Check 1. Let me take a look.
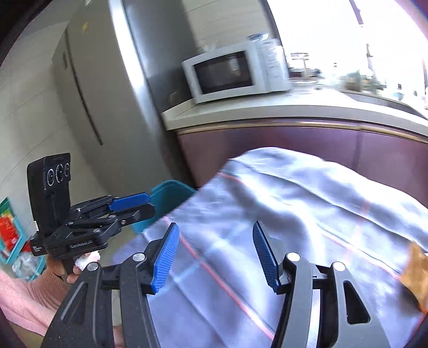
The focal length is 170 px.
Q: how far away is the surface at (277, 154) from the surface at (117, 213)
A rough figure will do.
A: Roughly 33 centimetres
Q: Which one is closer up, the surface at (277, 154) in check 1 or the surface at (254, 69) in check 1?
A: The surface at (277, 154) in check 1
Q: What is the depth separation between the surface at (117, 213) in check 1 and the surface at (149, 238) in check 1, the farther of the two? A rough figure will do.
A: Roughly 11 centimetres
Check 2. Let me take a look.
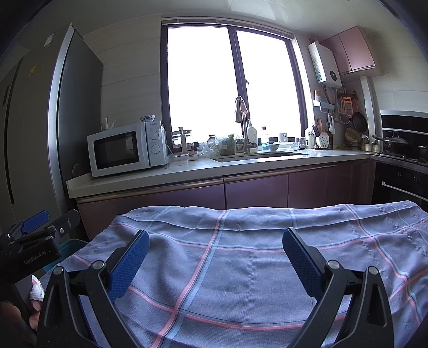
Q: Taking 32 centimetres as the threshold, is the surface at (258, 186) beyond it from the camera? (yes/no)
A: Yes
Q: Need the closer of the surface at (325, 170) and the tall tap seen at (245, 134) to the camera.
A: The surface at (325, 170)
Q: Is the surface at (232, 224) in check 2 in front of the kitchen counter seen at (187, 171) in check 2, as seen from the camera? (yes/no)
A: Yes
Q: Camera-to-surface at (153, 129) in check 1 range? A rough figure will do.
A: Roughly 63 centimetres
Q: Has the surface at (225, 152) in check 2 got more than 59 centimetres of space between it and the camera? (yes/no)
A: Yes
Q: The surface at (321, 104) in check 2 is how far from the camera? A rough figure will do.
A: Roughly 124 centimetres
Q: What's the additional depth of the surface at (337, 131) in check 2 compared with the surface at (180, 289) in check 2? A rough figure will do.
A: Roughly 121 centimetres
